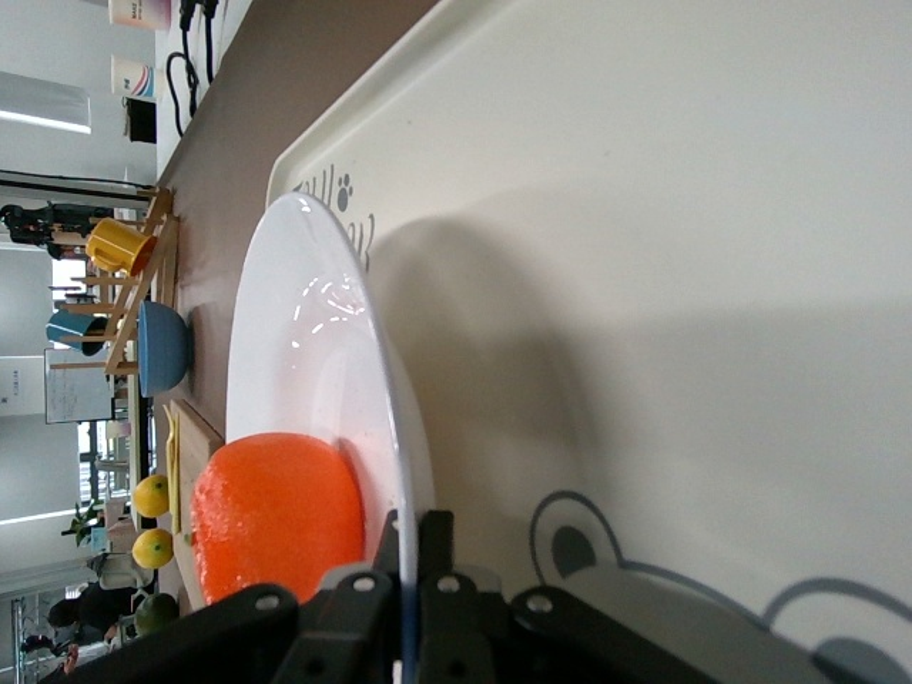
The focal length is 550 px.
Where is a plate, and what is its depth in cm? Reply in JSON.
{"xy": [307, 358], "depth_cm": 26.8}
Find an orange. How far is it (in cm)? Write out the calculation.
Position in the image: (274, 515)
Edge pixels: (191, 519), (364, 516)
Span in the image = √((364 − 191)² + (519 − 516)²) = 173 px
True span ≈ 6.7 cm
Distance from the camera = focal length × true span ÷ span in the image = 550 × 6.7 ÷ 173 = 21.3 cm
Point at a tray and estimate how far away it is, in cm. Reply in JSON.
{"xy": [684, 285], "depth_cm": 12.1}
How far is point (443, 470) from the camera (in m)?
0.206
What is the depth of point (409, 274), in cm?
22.6
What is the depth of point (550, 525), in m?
0.158
